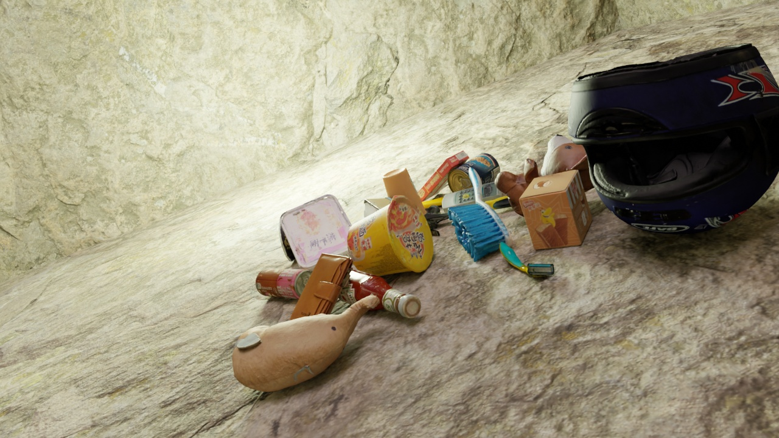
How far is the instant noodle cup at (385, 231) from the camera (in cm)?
101.5
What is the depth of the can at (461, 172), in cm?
131.7
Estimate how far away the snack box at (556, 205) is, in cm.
90.6
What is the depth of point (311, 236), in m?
1.184
